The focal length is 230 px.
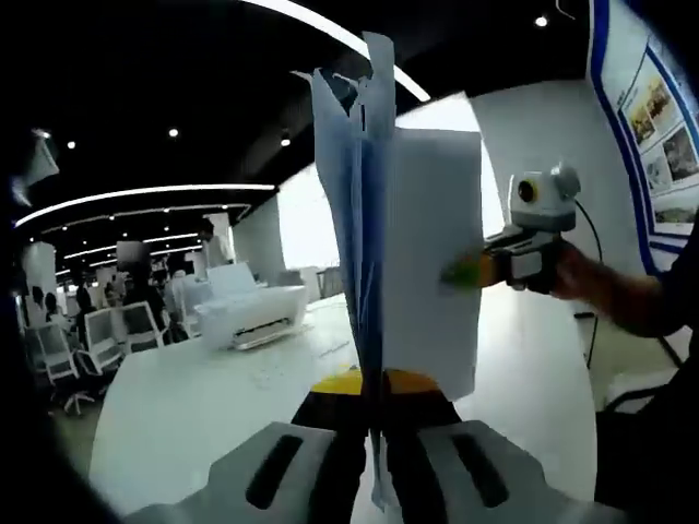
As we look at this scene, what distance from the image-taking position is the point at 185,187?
279.9cm

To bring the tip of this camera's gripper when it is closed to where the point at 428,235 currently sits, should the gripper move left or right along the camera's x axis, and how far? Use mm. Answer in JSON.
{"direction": "right", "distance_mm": 52}

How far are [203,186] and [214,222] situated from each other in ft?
6.09

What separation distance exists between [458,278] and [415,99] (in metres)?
3.04

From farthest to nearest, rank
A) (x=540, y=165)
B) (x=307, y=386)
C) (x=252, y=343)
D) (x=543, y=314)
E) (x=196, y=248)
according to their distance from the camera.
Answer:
(x=196, y=248) → (x=540, y=165) → (x=252, y=343) → (x=543, y=314) → (x=307, y=386)

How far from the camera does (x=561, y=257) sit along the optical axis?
195mm

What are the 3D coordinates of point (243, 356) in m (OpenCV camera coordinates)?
(-0.370, 0.272, 0.554)

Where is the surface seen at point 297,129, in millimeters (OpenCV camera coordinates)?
(-1094, -1994, 2918)

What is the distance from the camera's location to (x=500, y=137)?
1850mm

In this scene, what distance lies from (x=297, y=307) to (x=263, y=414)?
1.747 ft

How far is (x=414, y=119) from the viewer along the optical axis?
8.083 feet

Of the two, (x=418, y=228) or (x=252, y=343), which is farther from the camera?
(x=252, y=343)

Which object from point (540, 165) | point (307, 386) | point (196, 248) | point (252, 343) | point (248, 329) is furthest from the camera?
point (196, 248)

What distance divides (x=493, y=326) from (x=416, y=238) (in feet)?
1.52

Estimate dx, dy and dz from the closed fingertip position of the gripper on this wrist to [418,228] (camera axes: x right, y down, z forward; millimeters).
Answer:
(43, -78, 63)

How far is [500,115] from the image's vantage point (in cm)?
178.2

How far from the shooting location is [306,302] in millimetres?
837

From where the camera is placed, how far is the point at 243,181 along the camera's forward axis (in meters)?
4.07

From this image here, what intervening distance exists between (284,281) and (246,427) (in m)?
2.96

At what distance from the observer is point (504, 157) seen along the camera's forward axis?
1881 millimetres

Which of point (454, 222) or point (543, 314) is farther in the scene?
point (543, 314)

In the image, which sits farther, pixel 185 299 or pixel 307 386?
pixel 185 299

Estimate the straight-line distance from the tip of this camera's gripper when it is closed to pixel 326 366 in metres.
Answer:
0.41

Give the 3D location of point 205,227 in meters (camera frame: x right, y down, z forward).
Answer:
(-3.929, -0.830, 4.429)

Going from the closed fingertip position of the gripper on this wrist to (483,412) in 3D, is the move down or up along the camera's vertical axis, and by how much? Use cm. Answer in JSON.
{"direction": "down", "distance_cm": 15.3}

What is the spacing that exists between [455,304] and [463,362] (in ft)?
0.24

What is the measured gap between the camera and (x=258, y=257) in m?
5.50
